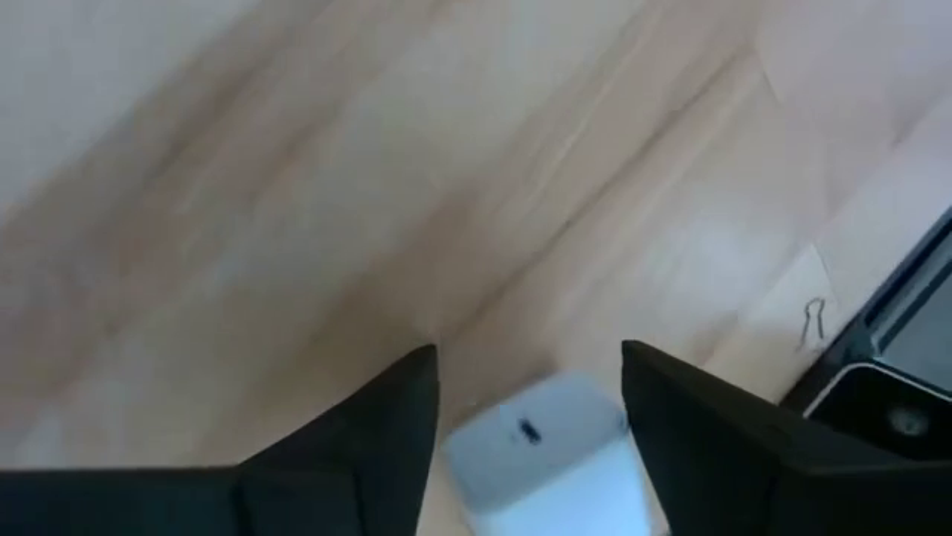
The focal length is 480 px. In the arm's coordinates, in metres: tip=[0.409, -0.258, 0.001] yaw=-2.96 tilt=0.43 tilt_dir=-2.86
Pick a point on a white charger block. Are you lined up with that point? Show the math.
White charger block: at (551, 462)
Going straight down, the gripper lands at: (524, 355)
Offset right in the picture ≈ -0.006 m (measured parallel to the ground, though from here the point appears right of the landing spot)
Offset up in the picture ≈ -0.010 m
Picture right, in the arm's axes = (cos(yaw), sin(yaw)) = (cos(-2.96), sin(-2.96)) = (-0.984, -0.181)
Picture up, in the arm's axes = (-sin(yaw), cos(yaw)) = (0.181, -0.984)
Move = offset right · picture right + offset up · picture up = -0.006 · (-0.984, -0.181) + (-0.010) · (0.181, -0.984) = (0.004, 0.011) m
Target = tip + move = (0.409, -0.258) + (0.004, 0.011) = (0.413, -0.247) m
Distance to move = √(0.004² + 0.011²) = 0.012 m
Lined up (within 0.02 m)? 0.012 < 0.02, so yes
